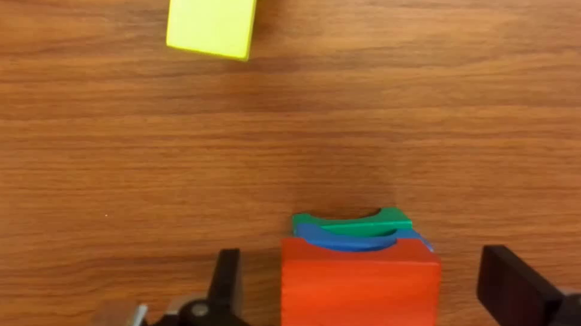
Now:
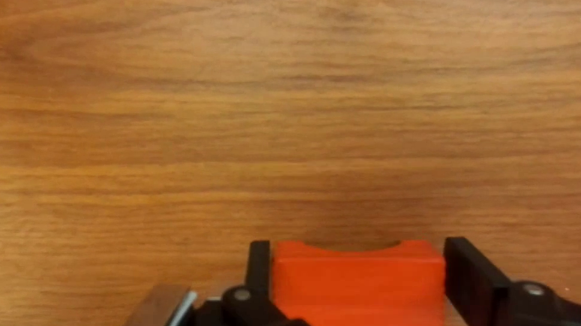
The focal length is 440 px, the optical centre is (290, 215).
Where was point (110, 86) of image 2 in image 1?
out of view
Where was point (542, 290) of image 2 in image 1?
on the gripper
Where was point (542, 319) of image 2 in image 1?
on the gripper
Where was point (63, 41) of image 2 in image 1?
out of view
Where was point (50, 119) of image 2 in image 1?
out of view
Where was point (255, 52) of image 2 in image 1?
out of view
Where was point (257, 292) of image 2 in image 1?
on the gripper
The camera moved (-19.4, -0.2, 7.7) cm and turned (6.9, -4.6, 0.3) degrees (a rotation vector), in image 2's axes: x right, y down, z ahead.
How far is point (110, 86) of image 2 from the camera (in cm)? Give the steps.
In image 1: out of view, so can't triangulate
Estimated depth ≈ 19.0 cm
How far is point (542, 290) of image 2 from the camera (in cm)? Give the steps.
In image 1: it moves with the camera, so can't triangulate
Estimated depth ≈ 12.4 cm
